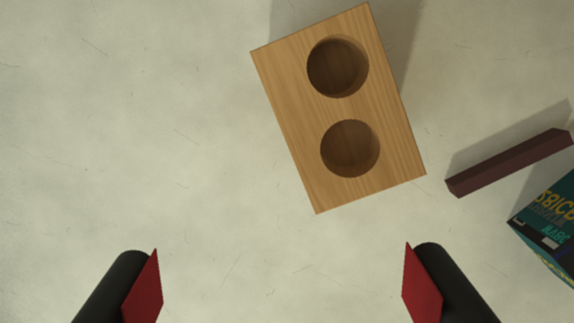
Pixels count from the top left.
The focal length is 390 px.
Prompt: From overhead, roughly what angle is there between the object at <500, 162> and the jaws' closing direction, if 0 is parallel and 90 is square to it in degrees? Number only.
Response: 28

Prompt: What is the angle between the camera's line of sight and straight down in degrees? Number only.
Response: 13

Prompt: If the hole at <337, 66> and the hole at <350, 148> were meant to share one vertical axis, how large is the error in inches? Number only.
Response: 1.3

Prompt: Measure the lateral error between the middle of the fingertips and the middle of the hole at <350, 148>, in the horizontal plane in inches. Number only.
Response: 1.7

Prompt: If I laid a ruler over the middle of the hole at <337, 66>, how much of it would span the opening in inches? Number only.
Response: 1.0

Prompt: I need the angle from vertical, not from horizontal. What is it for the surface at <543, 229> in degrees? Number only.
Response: 0

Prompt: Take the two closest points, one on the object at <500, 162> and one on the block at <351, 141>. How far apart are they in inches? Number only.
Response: 1.7

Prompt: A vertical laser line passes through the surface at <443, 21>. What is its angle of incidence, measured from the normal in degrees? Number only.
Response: 0

